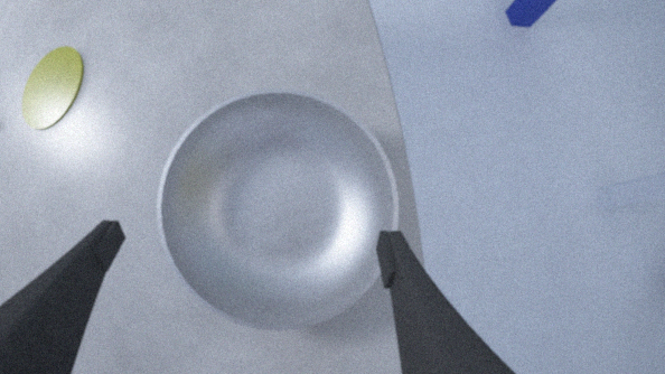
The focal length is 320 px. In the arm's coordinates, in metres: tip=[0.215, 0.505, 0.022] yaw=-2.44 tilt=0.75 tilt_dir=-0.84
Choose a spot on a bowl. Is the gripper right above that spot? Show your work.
Bowl: pixel (277, 208)
Spot straight below the gripper: (280, 231)
Offset right in the image ≈ -0.002 m
Offset up in the image ≈ 0.015 m
Image right, in the arm's axes = (cos(yaw), sin(yaw)) = (cos(-2.44), sin(-2.44)) = (-0.764, -0.645)
Image up, in the arm's axes = (-sin(yaw), cos(yaw)) = (0.645, -0.764)
Move = offset right * image right + offset up * image up = -0.002 * (-0.764, -0.645) + 0.015 * (0.645, -0.764) = (0.011, -0.010) m
Target = tip + move = (0.215, 0.505) + (0.011, -0.010) = (0.226, 0.495) m
Length of the move = sqrt(0.011^2 + (-0.010)^2) = 0.015 m
Lined up (within 0.02 m)? 0.015 < 0.02, so yes
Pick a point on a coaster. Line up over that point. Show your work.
Coaster: pixel (53, 87)
Spot straight below the gripper: (280, 231)
Offset right in the image ≈ -0.227 m
Offset up in the image ≈ 0.116 m
Image right, in the arm's axes = (cos(yaw), sin(yaw)) = (cos(-2.44), sin(-2.44)) = (-0.764, -0.645)
Image up, in the arm's axes = (-sin(yaw), cos(yaw)) = (0.645, -0.764)
Move = offset right * image right + offset up * image up = -0.227 * (-0.764, -0.645) + 0.116 * (0.645, -0.764) = (0.248, 0.058) m
Target = tip + move = (0.215, 0.505) + (0.248, 0.058) = (0.463, 0.563) m
Length of the move = sqrt(0.248^2 + 0.058^2) = 0.255 m
Lined up before the move (within 0.02 m)? 0.255 >= 0.02, so no
